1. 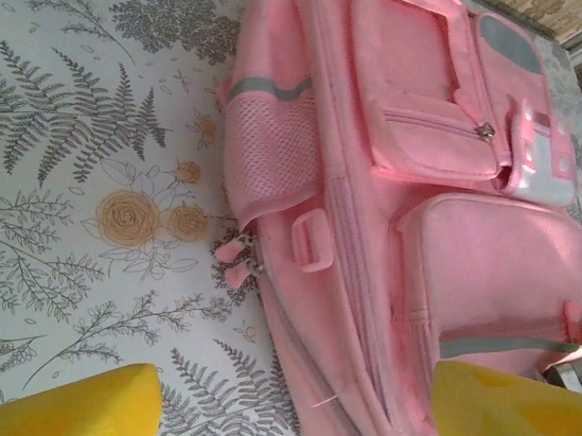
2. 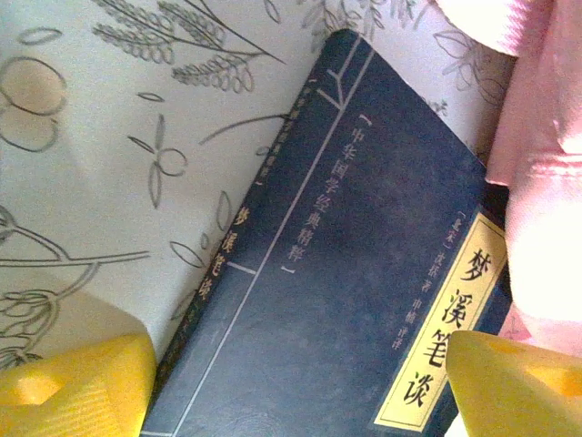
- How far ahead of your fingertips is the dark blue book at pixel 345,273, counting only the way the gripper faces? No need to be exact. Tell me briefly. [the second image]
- About 2 cm along the axis.
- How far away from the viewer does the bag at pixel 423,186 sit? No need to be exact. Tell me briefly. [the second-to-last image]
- 26 cm, roughly.
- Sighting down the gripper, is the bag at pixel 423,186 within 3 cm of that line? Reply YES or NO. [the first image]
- NO.
